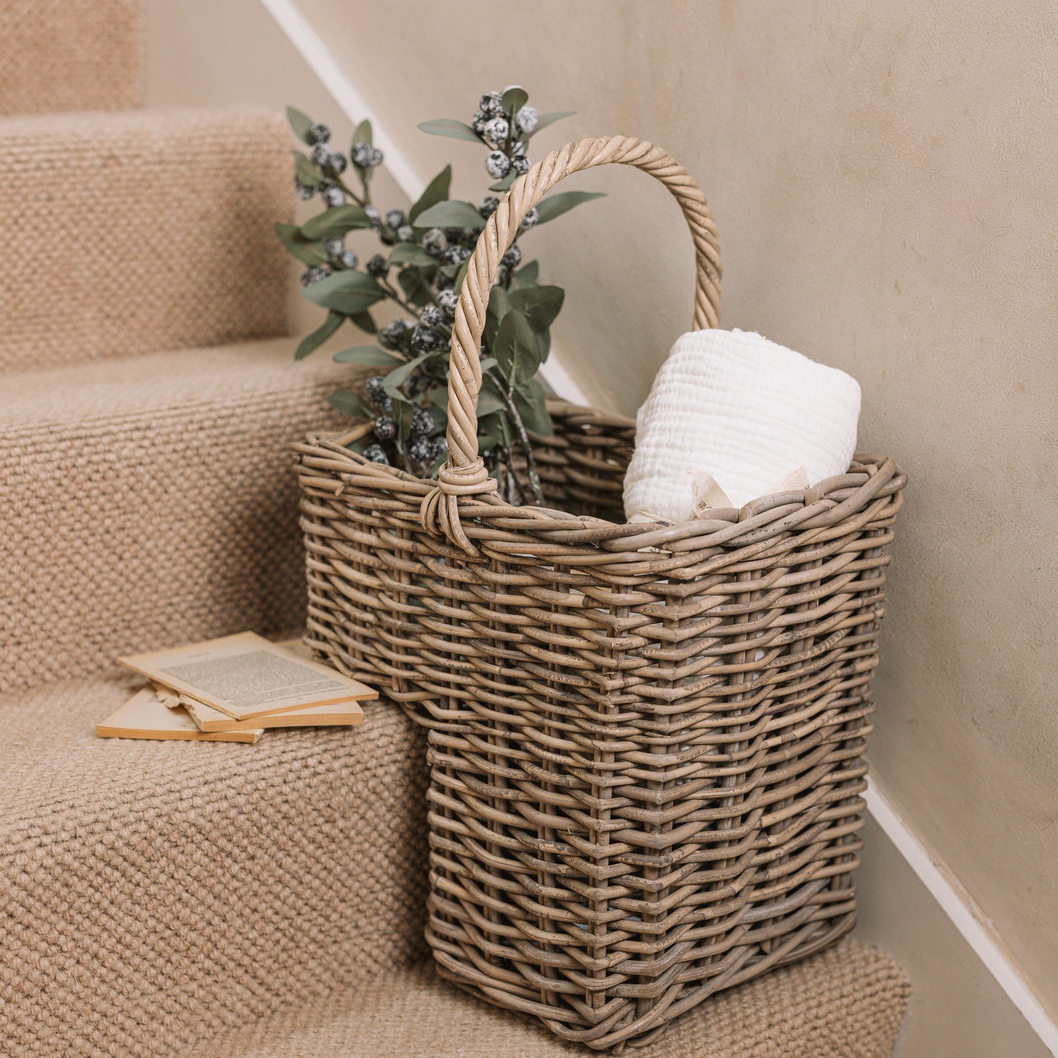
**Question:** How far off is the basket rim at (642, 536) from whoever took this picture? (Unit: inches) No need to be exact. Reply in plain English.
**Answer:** The depth of the basket rim at (642, 536) is 35 in.

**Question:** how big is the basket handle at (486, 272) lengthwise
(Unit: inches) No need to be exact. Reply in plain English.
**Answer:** The physical length of the basket handle at (486, 272) comes to roughly 10 in.

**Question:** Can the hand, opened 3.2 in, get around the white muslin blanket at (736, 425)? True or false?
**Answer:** false

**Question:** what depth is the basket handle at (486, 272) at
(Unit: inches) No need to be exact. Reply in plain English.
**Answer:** The z-distance from the camera to the basket handle at (486, 272) is 36 in.

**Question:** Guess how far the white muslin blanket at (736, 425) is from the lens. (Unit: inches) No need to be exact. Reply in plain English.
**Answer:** From the look of it, the white muslin blanket at (736, 425) is 38 in from the camera.

